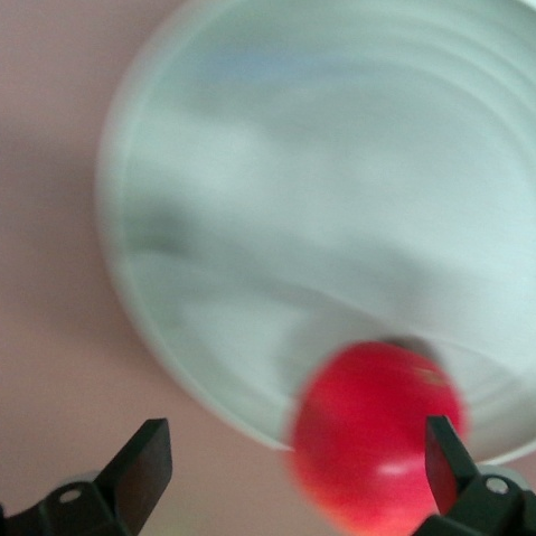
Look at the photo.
The lateral offset of the green plate at (414, 167) from the gripper fingertips is 4.5 cm to the right.
To be level with the green plate at (414, 167), the gripper must still advance 1.8 cm.
For the fingers to point right at the green plate at (414, 167), the wrist-cam view says move up.
To center on the red fruit at (376, 431), the arm must translate right.
